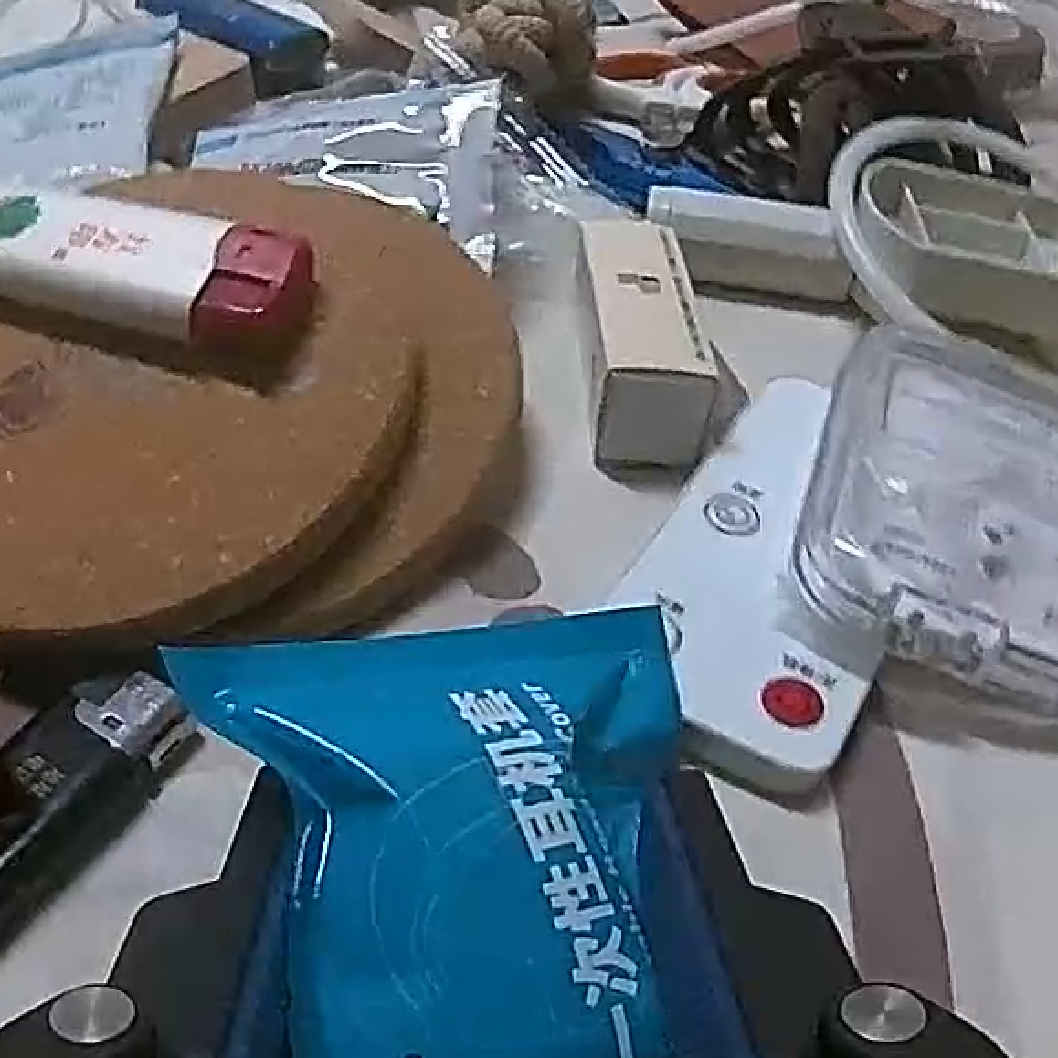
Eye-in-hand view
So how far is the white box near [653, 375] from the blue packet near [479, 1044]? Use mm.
108 mm
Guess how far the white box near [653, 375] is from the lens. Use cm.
17.4 cm
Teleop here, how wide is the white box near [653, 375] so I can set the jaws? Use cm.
1.9 cm
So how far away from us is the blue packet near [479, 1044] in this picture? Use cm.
9.6 cm
